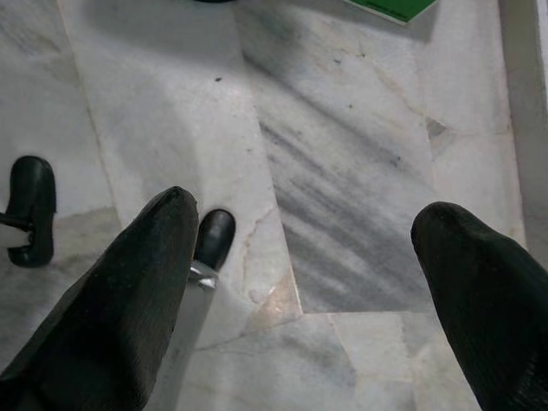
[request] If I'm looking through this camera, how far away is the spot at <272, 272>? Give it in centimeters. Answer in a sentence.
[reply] Seen from the camera, the spot at <272, 272> lies at a depth of 64.9cm.
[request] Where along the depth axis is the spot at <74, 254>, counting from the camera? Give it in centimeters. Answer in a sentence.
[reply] By my estimate, the spot at <74, 254> is 60.6cm from the camera.
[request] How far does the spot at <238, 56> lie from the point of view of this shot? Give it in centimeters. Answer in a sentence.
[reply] The range from the camera to the spot at <238, 56> is 60.7cm.
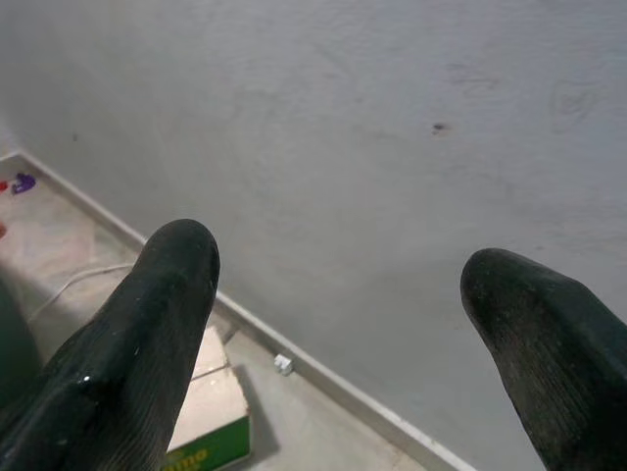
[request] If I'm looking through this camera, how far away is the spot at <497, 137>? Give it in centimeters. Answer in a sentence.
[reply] Seen from the camera, the spot at <497, 137> lies at a depth of 37.3cm.
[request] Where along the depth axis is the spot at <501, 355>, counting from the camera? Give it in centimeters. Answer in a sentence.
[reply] By my estimate, the spot at <501, 355> is 8.6cm from the camera.
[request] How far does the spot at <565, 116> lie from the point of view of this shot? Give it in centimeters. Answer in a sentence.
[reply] The range from the camera to the spot at <565, 116> is 33.0cm.
